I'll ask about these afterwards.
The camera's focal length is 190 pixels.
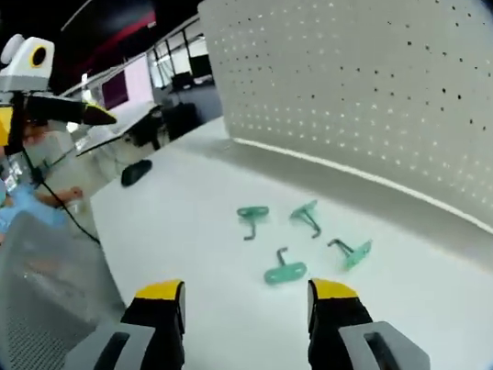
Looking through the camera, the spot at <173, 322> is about 6.1 centimetres away.
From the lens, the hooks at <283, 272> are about 18.4 centimetres away.
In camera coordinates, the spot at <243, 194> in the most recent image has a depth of 31.5 centimetres.
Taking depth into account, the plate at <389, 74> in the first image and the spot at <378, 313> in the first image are 28.3 centimetres apart.
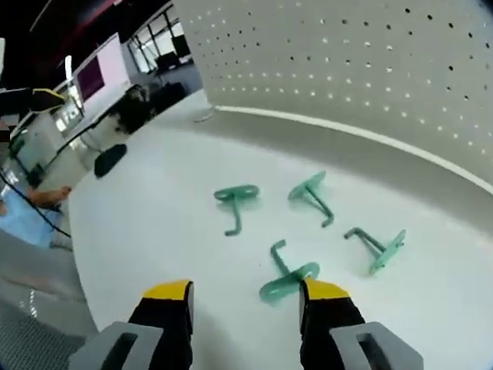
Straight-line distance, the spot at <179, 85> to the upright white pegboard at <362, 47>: 254.5 centimetres.
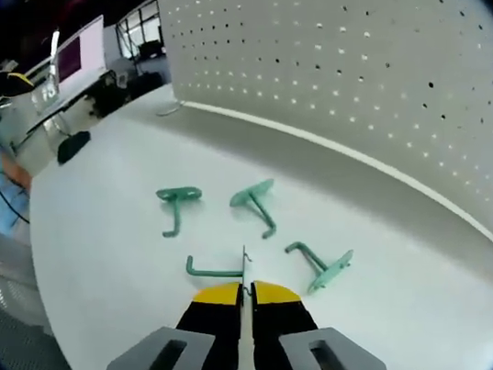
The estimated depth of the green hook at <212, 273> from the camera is 13.3 centimetres.
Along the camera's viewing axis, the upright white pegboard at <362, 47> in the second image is 14.8 centimetres out.
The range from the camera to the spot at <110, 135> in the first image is 54.3 centimetres.
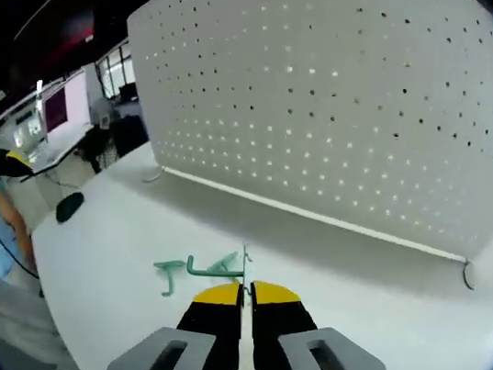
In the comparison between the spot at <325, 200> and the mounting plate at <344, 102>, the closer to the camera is the mounting plate at <344, 102>.
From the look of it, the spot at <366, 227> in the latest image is 24.2 centimetres from the camera.
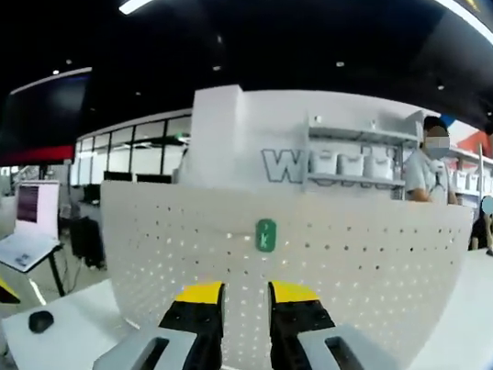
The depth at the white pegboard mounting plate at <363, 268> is 20.4 centimetres.
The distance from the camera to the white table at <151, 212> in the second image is 22.1 centimetres.
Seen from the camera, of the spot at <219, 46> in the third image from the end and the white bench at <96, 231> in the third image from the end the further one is the spot at <219, 46> in the third image from the end.
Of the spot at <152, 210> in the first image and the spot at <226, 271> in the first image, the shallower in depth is the spot at <226, 271> in the first image.
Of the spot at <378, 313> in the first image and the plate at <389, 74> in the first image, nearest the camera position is the spot at <378, 313> in the first image.
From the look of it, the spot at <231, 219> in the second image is 18.5 centimetres from the camera.
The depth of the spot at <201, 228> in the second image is 18.6 centimetres.
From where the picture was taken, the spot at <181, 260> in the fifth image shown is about 28.2 centimetres away.
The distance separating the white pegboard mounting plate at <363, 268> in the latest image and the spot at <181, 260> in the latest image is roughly 26.8 centimetres.
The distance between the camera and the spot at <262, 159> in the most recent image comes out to 276.8 centimetres.
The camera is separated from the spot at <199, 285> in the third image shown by 12.8 centimetres.
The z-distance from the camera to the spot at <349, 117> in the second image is 22.6 centimetres.
